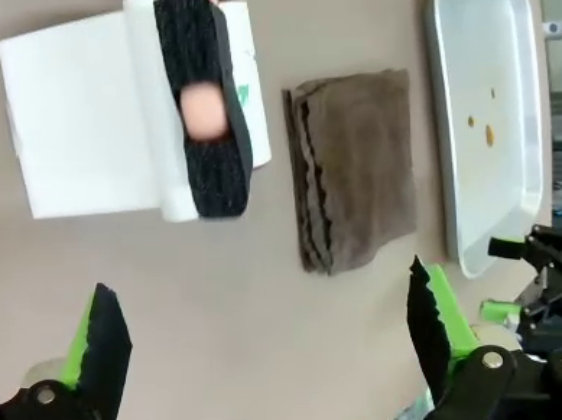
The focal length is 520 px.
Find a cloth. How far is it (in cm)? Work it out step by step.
Pixel: (346, 121)
Opposite edges: (344, 78), (364, 263)
Apparent size = √((364 − 344)² + (263 − 78)²) = 186 px
True size ≈ 17.1 cm
Depth = focal length × true size / apparent size = 520 × 17.1 / 186 = 47.8 cm
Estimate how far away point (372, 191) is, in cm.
47.6
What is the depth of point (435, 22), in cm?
53.2
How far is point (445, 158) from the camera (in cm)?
58.0
